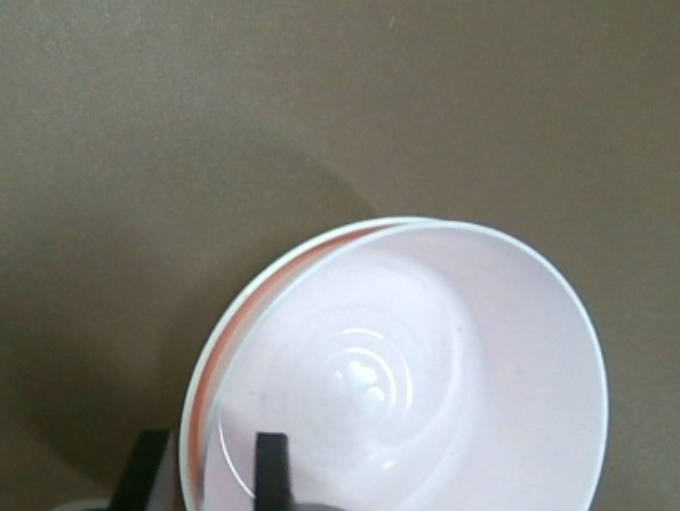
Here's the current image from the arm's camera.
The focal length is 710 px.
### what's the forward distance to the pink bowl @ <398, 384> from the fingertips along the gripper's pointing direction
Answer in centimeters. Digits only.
5.3

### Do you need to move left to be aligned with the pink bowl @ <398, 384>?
No

